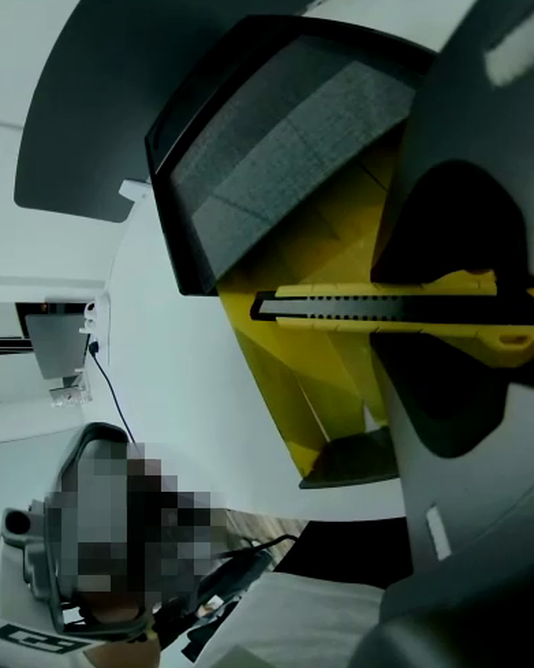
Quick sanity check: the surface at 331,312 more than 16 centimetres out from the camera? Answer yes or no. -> No
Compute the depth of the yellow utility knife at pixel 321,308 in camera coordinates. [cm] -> That's 11.7 centimetres.
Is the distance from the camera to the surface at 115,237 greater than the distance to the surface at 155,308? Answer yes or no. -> Yes
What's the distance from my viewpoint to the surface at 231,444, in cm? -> I'd estimate 24.1 centimetres.
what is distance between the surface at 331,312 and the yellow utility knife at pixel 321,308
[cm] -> Close to 0.6 centimetres.
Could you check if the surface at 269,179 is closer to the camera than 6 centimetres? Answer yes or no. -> No
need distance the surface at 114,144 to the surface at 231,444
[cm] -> It's about 48.7 centimetres.
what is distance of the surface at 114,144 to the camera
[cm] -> The depth is 20.8 centimetres.
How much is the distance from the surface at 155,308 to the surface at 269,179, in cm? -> About 29.3 centimetres apart.
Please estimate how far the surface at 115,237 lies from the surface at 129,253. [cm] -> Close to 18.8 centimetres.
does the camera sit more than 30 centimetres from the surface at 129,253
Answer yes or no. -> Yes
